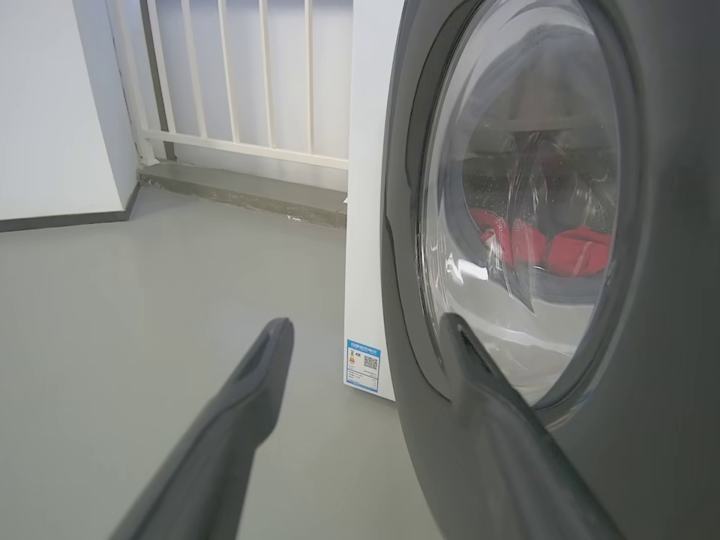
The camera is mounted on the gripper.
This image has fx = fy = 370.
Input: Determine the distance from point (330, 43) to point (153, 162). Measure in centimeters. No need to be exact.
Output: Around 103 centimeters.
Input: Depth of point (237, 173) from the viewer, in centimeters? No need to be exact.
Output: About 157 centimeters from the camera.
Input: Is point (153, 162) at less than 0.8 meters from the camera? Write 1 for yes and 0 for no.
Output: 0
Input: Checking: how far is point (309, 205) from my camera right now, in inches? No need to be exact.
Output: Depth: 53 inches.
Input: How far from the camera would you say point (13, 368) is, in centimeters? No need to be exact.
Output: Approximately 73 centimeters.
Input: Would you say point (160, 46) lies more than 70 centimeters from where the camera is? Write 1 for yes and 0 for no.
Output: 1
